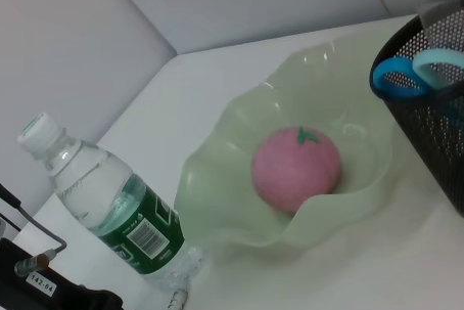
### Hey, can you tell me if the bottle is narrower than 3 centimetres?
No

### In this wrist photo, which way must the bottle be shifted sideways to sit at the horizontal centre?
right

